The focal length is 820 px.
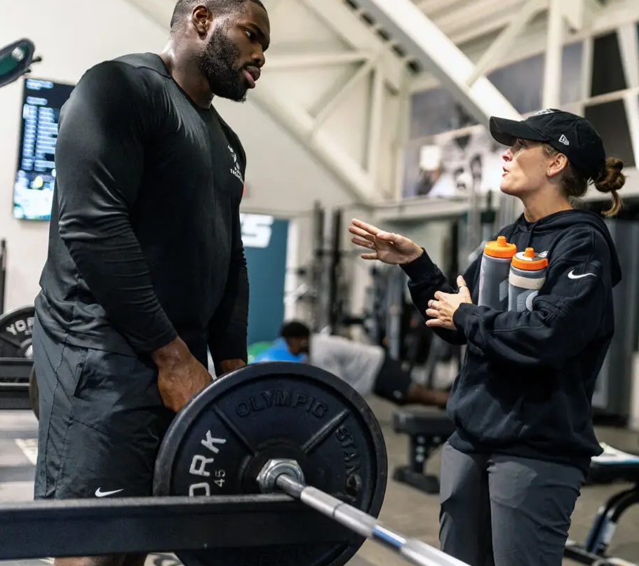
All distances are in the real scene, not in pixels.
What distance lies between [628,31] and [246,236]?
12.2 ft

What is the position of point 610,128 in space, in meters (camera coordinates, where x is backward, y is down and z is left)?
(-7.01, -1.32, -2.50)

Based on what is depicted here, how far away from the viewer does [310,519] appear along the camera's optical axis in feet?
4.04

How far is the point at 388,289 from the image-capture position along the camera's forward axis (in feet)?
27.9

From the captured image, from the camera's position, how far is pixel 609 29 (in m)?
7.17

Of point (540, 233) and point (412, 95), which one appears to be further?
point (412, 95)

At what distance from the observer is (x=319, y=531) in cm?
124

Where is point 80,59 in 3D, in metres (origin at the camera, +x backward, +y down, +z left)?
(-1.90, -0.52, 0.56)

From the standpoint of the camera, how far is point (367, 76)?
991cm

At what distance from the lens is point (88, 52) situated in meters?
1.89

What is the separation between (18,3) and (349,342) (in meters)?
3.99

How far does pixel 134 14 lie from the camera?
297 centimetres

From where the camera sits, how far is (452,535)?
5.34 ft

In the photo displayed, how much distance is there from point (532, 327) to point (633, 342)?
6.08 meters

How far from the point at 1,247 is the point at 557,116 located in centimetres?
131

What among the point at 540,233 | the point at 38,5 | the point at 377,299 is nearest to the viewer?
the point at 540,233

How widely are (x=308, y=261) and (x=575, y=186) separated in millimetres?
7679

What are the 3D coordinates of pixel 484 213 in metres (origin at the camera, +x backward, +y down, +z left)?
(-7.14, -0.61, -1.44)

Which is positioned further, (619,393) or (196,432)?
(619,393)

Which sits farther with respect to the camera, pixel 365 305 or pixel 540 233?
pixel 365 305

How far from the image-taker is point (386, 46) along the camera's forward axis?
380 inches

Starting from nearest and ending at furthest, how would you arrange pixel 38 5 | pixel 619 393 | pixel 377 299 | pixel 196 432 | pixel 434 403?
pixel 196 432, pixel 38 5, pixel 434 403, pixel 619 393, pixel 377 299

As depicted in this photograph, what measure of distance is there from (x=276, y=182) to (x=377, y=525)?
8.22 metres
